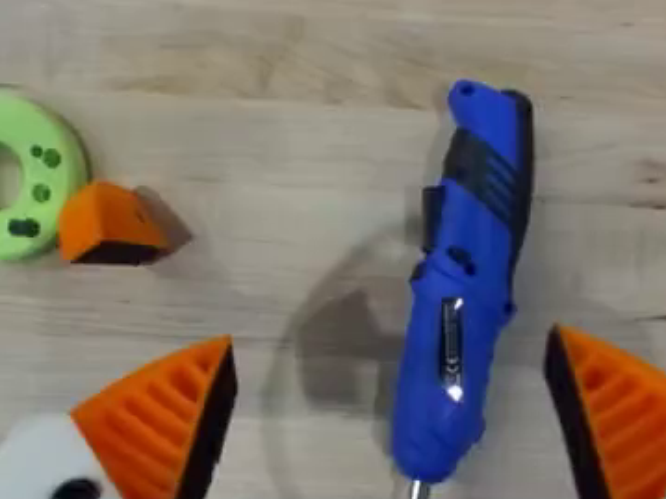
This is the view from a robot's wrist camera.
Can the hand, opened 3 cm, get around the blue screwdriver at (x=481, y=197)? Yes or no?
no

Please tell me the depth of the blue screwdriver at (x=481, y=197) as seen from the camera. (in cm) Tell me briefly.
33.8 cm or so.

Report the longest visible dimension of the blue screwdriver at (x=481, y=197). (in cm) Answer in a sentence.
It measures roughly 20.1 cm.

